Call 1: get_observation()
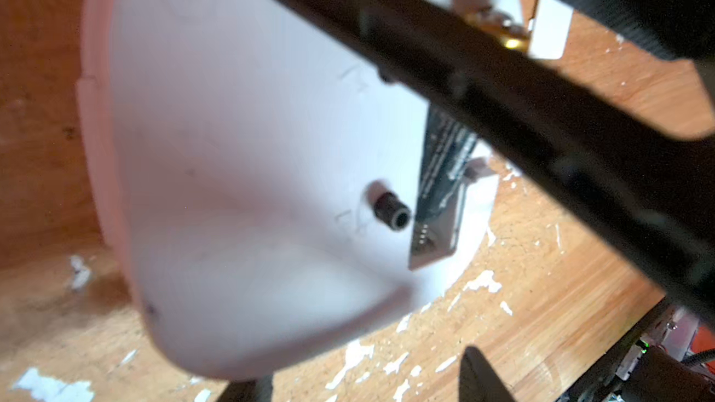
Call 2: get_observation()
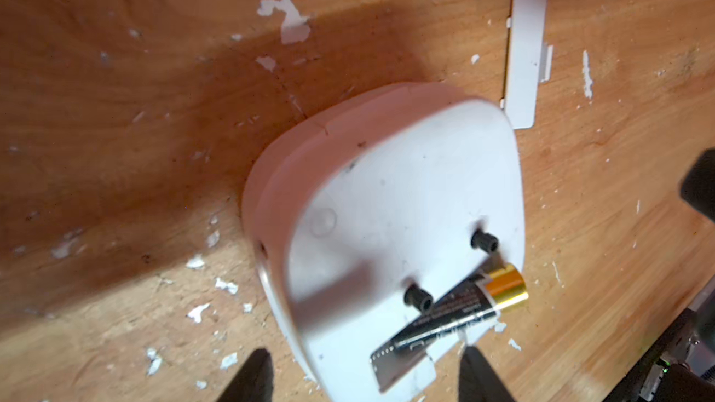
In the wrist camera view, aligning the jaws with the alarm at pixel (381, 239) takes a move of 0 cm to the right and 3 cm up.
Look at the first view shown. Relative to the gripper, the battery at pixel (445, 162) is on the right.
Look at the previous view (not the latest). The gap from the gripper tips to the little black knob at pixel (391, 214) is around 5 cm.
